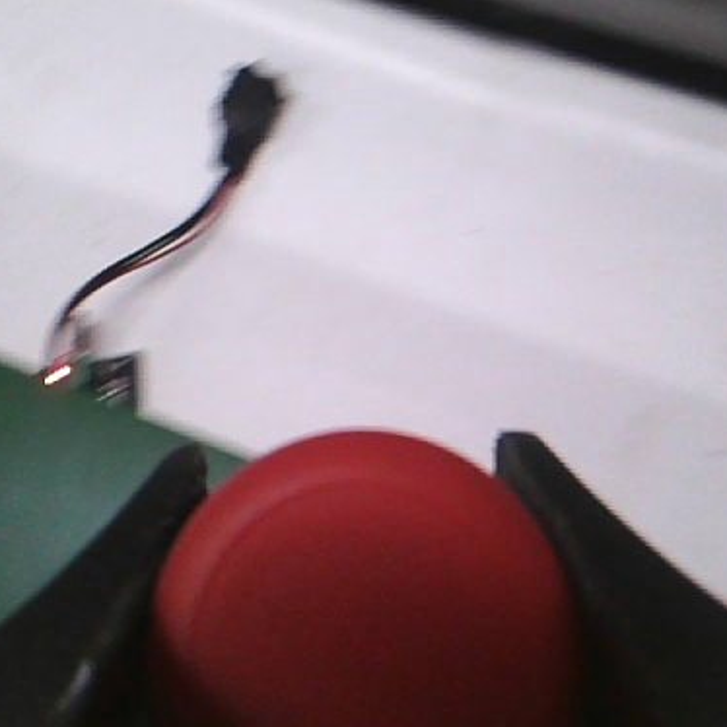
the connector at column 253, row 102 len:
3.5 centimetres
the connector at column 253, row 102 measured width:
2.0 centimetres
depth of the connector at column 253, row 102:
34.4 centimetres
